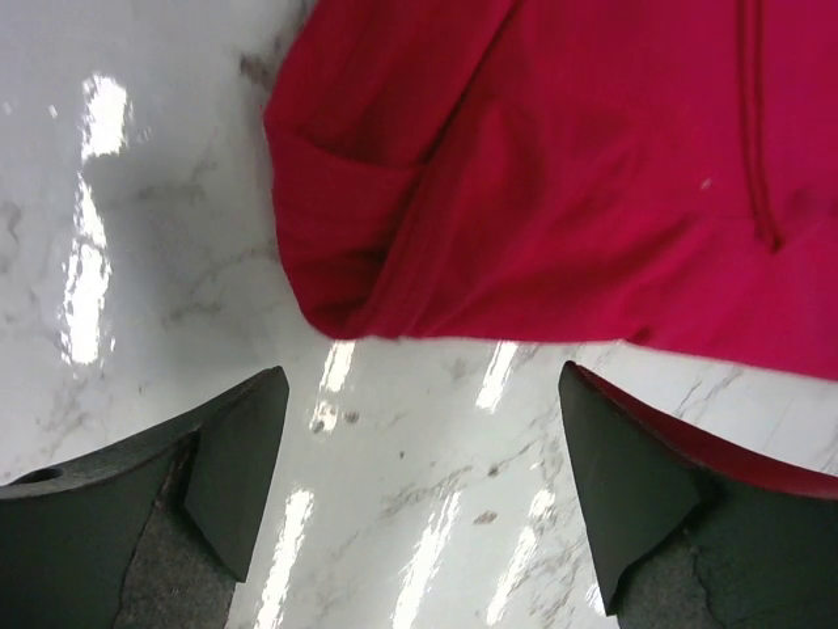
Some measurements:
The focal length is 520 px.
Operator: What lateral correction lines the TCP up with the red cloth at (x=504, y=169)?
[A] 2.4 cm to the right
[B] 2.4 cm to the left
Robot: A
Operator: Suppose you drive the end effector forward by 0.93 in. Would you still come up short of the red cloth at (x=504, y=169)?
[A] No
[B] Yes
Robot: B
